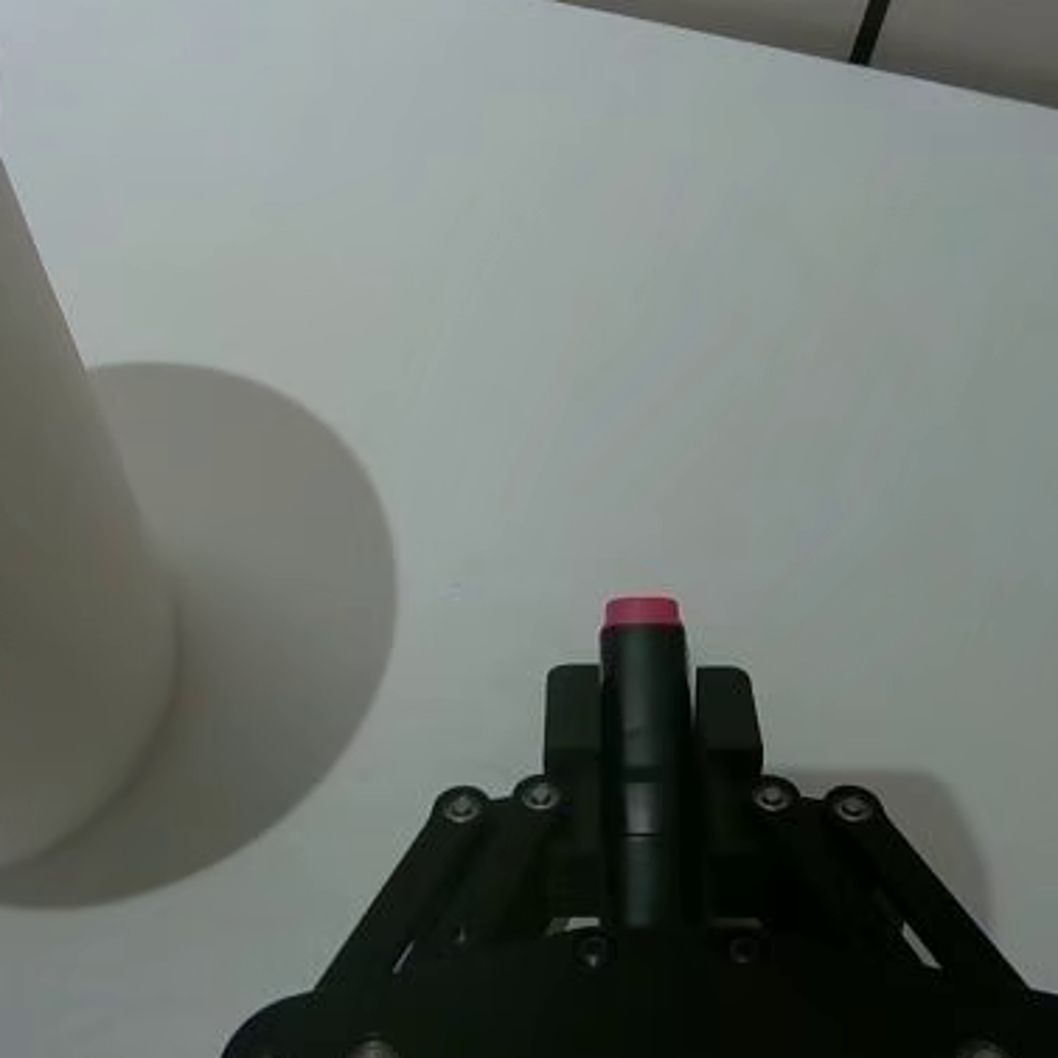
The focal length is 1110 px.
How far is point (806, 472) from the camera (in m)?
0.192
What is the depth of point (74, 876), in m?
0.157
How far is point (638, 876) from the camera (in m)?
0.146
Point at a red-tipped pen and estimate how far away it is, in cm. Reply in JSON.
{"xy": [641, 638], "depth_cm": 16.3}
